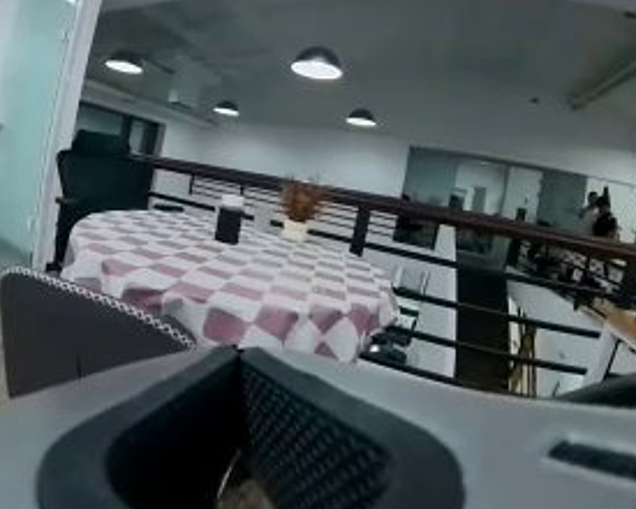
Can you measure the table at x=237, y=269 to the point at x=75, y=193 in meters? Reply in plain English. Write 'none' for anything that's not in the picture. That's roughly 1.4 m.
